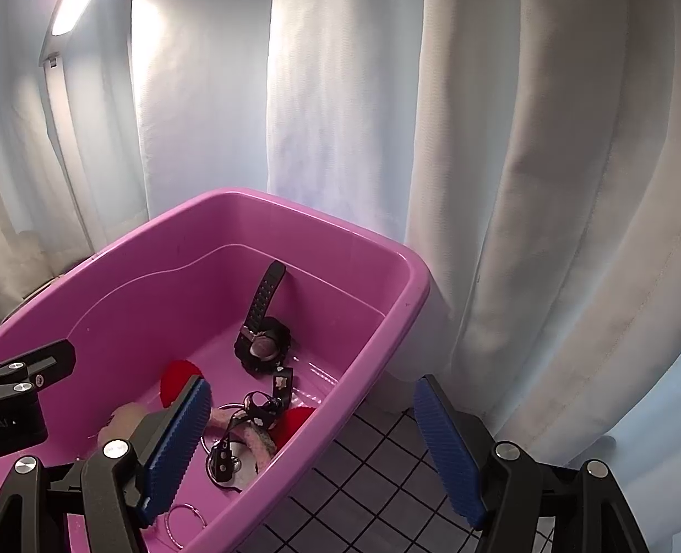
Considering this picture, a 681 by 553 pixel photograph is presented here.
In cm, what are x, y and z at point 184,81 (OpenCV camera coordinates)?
(-18.4, -24.4, 33.4)

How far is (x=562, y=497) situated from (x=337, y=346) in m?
0.29

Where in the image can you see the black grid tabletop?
[355, 521]

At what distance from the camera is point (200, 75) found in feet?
1.10

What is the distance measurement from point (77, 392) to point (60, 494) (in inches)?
11.15

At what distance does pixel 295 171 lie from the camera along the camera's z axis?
12.37 inches

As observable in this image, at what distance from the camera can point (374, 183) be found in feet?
0.87

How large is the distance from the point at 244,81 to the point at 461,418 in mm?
424

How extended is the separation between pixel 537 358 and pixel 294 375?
0.25m

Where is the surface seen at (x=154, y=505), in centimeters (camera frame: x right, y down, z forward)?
(-4.1, 5.2, 5.5)

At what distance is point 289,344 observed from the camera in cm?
37.8

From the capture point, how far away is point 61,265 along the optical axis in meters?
0.52

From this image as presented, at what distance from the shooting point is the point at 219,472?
0.847ft

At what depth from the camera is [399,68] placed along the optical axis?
0.20 m

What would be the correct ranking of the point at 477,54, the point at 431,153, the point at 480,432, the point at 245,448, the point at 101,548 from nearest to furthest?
the point at 101,548 → the point at 480,432 → the point at 477,54 → the point at 431,153 → the point at 245,448

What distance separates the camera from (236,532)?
107 mm

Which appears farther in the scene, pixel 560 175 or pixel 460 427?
pixel 560 175

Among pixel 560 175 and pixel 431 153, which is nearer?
pixel 560 175
